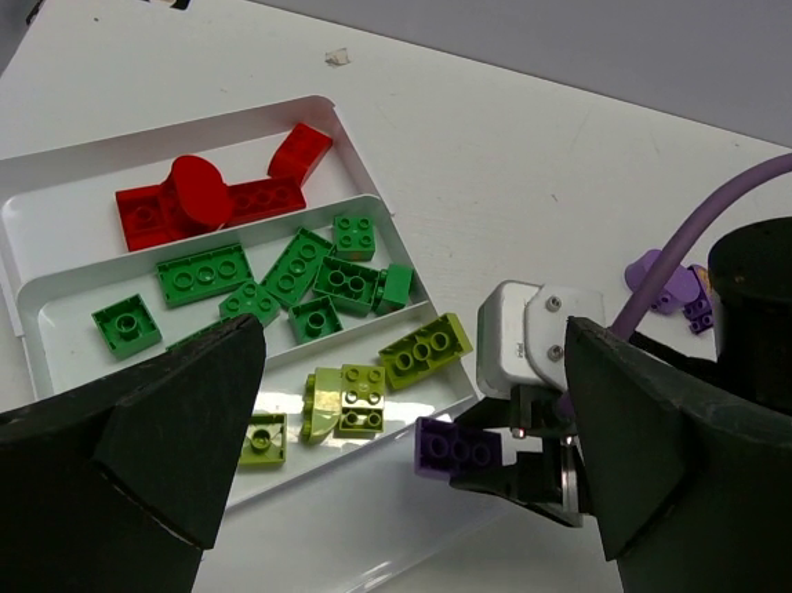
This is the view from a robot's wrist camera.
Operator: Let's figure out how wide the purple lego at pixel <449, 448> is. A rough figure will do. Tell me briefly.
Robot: Roughly 3 cm.
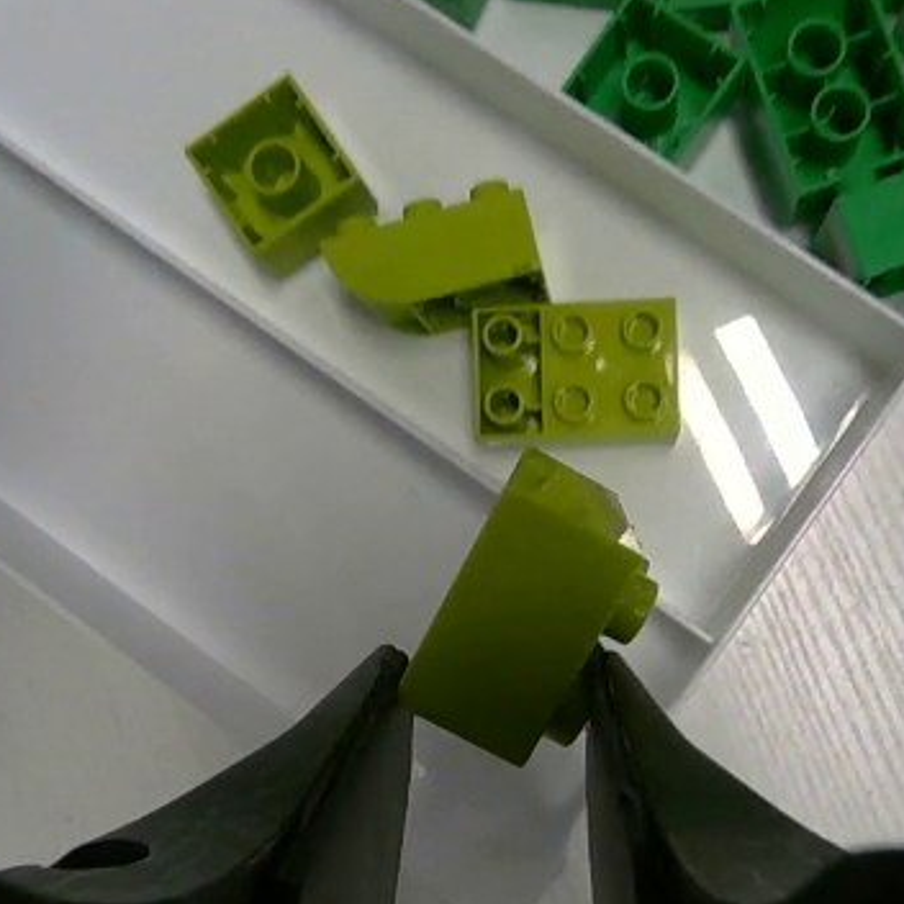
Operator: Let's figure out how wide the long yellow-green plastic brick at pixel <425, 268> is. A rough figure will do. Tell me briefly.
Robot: Roughly 4 cm.
